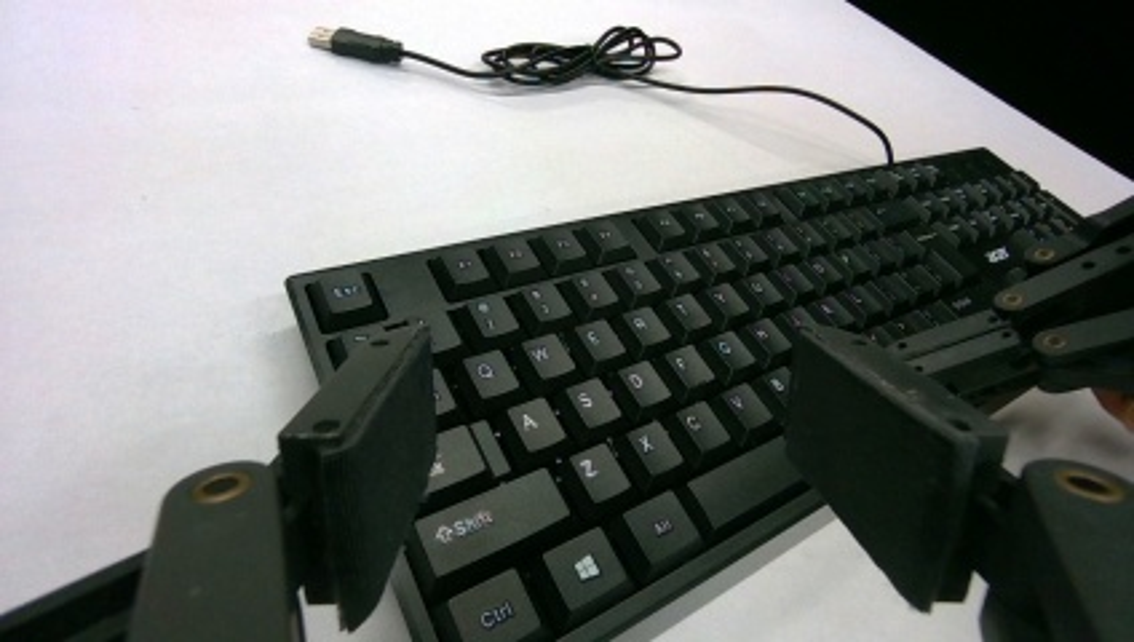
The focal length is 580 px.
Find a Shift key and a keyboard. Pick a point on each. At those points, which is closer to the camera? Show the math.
Shift key: pixel (498, 522), depth: about 14.0 cm
Keyboard: pixel (616, 322), depth: about 19.3 cm
Compare the depths: 14.0 < 19.3
Closer: Shift key
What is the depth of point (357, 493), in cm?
6.7
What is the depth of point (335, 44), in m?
0.293
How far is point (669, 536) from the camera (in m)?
0.150
